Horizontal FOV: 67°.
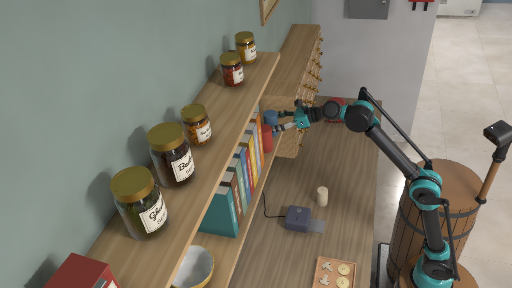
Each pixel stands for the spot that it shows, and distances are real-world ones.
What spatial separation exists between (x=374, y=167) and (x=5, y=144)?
78.62 inches

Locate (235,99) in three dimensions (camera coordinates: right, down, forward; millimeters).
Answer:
(-63, -137, 1182)

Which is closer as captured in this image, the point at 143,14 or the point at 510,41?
the point at 143,14

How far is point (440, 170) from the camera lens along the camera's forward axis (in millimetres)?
2023

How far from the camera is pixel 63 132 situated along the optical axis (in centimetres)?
69.7

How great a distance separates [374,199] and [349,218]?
0.195 metres

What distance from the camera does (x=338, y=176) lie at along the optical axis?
223.2 cm

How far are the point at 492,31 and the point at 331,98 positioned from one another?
152.41 inches

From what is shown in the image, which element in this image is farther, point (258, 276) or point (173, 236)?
point (258, 276)

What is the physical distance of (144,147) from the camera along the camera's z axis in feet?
3.159

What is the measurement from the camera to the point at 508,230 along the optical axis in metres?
2.881

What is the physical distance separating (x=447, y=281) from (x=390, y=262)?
0.705 metres

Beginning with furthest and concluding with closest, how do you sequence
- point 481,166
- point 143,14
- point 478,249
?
point 481,166 > point 478,249 > point 143,14

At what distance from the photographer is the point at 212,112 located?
114.0cm

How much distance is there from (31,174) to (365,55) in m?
3.045

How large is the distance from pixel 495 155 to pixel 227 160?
4.269ft

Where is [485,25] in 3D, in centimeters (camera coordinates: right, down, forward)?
(324.3, -167.5, 544.0)

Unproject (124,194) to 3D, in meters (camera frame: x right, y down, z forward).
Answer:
(-0.245, 0.094, 0.717)

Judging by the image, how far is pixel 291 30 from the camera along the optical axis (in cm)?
241.3

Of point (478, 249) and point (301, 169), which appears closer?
point (301, 169)

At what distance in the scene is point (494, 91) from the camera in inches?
166.44

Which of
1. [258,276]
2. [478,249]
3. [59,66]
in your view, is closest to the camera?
[59,66]

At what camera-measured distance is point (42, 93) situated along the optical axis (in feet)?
2.107
